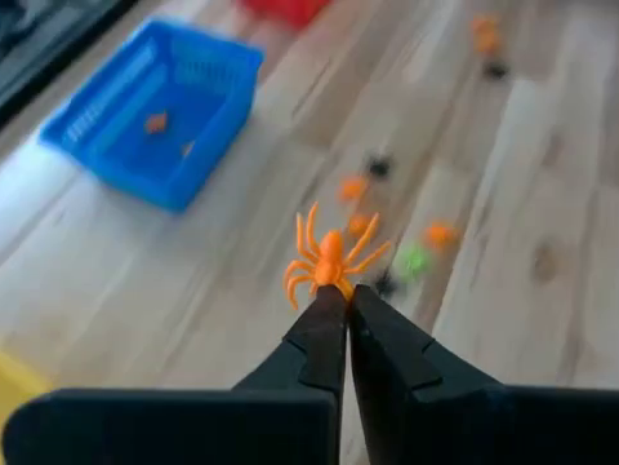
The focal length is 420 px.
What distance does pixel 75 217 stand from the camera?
335 mm

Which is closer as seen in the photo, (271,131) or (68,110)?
(68,110)

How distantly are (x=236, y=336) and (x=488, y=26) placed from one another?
42.5 centimetres

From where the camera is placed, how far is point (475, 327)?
298mm

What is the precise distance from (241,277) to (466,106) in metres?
0.269

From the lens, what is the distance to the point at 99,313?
298mm

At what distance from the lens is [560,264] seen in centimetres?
32.3

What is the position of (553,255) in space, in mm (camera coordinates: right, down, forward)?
(193, 18, 327)

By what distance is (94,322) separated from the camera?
0.295 meters

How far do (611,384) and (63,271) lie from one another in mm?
400

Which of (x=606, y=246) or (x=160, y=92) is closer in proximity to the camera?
(x=606, y=246)

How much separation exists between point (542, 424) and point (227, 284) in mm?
288

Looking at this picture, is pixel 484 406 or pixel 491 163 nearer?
pixel 484 406

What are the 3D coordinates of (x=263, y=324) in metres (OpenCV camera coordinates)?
(-0.032, 0.065, 0.296)

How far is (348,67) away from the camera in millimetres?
425

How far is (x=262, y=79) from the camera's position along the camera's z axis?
1.361 feet

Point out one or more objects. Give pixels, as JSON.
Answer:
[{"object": "orange spider", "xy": [329, 253]}]

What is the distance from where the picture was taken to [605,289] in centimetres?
31.3
